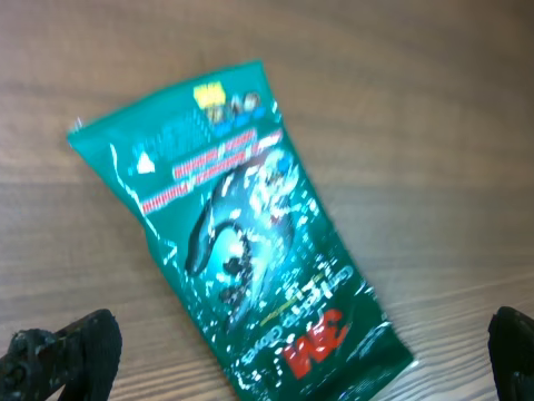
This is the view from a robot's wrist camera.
TCP to the green packet seen at column 190, row 152 along tool axis:
16.2 cm
the green packet seen at column 190, row 152 left-right relation to gripper:
left
